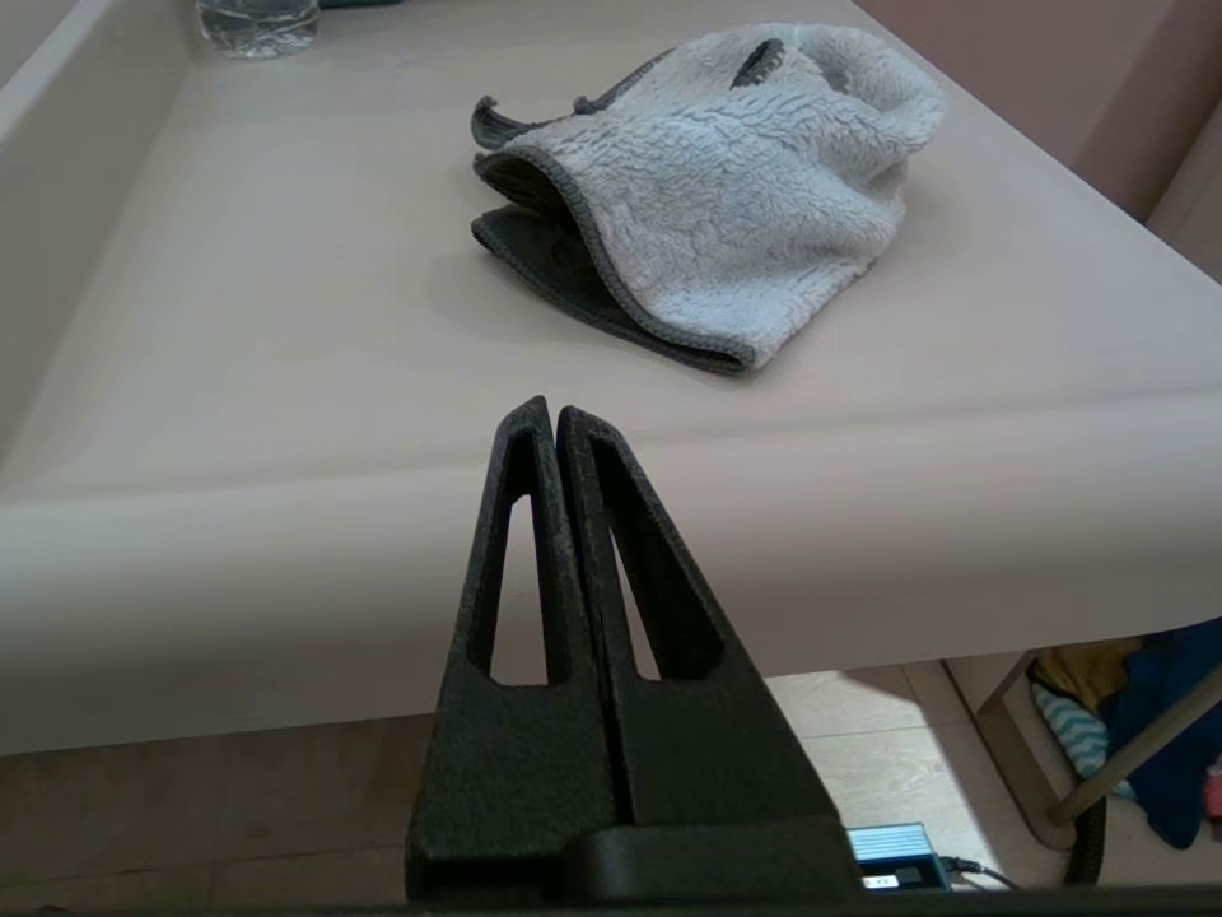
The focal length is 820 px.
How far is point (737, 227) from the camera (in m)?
0.24
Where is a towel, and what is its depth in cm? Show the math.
Pixel: (705, 208)
Edge pixels: (509, 264), (919, 148)
Size in the image = sqrt((919 - 509)^2 + (264 - 148)^2) = 426 px
Real size ≈ 13.4 cm
Depth = focal length * real size / size in the image = 820 * 13.4 / 426 = 25.8 cm
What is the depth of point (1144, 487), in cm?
21.0
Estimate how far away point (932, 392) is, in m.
0.23
